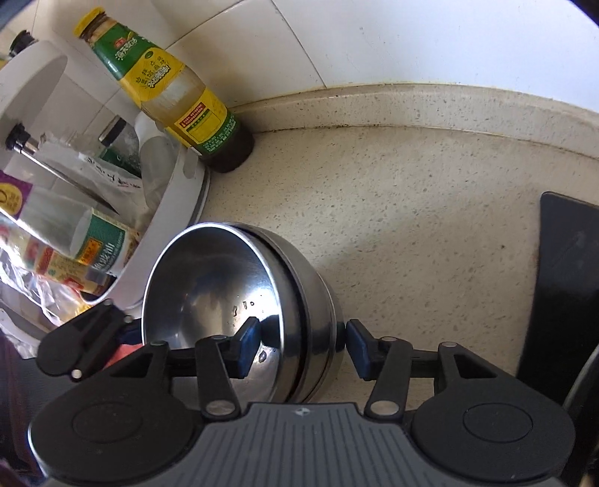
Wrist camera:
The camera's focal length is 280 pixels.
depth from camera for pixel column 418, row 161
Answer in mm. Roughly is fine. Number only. 220
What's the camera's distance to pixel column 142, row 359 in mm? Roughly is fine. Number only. 70
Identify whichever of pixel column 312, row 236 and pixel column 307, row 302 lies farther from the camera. pixel column 312, row 236
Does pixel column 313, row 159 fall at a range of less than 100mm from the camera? No.
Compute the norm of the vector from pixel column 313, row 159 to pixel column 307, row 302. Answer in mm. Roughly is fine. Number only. 210
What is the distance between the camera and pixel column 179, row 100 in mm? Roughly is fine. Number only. 232
